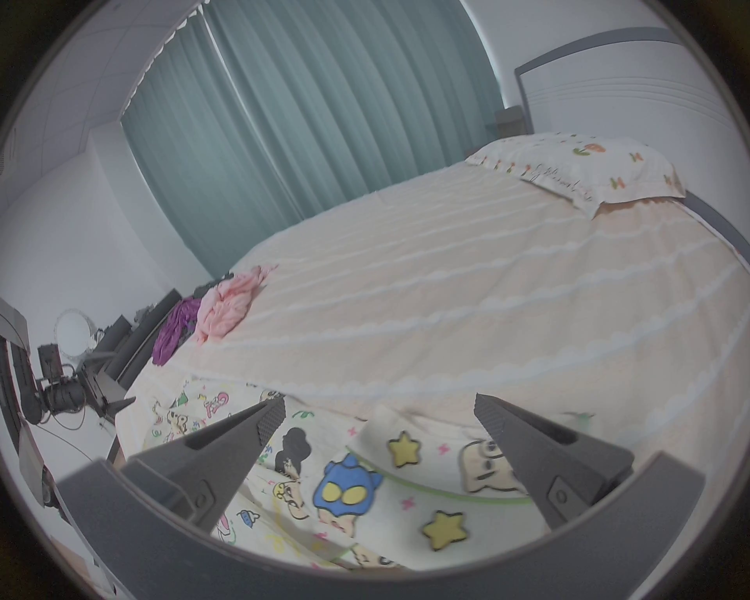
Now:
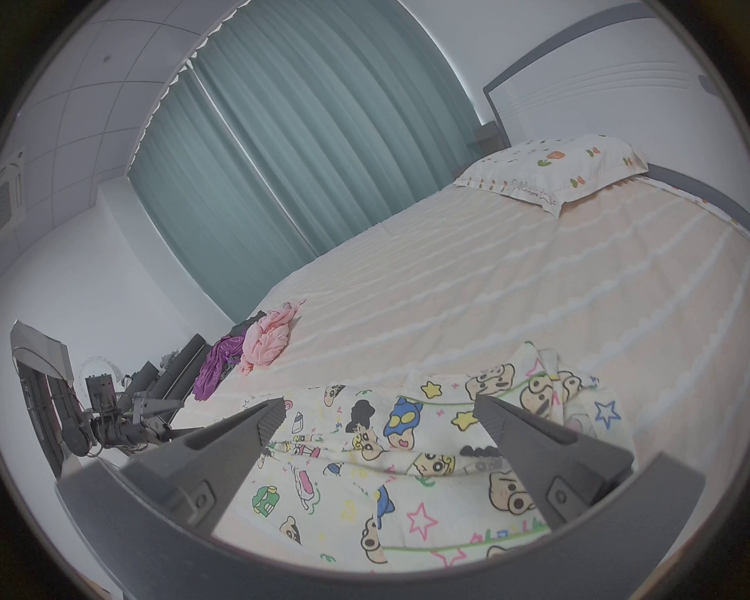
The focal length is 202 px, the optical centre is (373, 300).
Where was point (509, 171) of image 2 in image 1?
[535, 155]
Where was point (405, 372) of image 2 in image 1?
[366, 397]
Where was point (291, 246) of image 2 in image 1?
[278, 206]
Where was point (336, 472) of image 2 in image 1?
[249, 526]
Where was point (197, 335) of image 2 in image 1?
[174, 290]
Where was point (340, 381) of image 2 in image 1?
[281, 384]
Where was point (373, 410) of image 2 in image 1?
[308, 450]
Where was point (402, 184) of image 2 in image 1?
[408, 154]
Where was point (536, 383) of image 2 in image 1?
hidden
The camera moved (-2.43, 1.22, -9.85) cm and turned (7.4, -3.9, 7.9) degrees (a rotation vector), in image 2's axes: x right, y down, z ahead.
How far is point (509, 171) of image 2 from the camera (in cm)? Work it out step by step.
Match in image 1: (535, 155)
Lens distortion: too large to triangulate
Estimated depth: about 47.3 cm
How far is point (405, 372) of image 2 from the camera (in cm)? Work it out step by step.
Match in image 1: (366, 397)
Lens distortion: small
With the camera's turn undone = (366, 397) rotated by (-7.4, 3.9, -7.9) degrees = (396, 431)
Parallax in y = 431 - 372 = 59 px
Pixels from centre = 431 - 300 = 131 px
Depth = (focal length * move down - pixels from centre * move ahead) / parallax = (202 * 1.22 - 131 * (-9.85)) / 59 = (246.44 - (-1290.35)) / 59 = 1536.79 / 59 = 26.0 cm
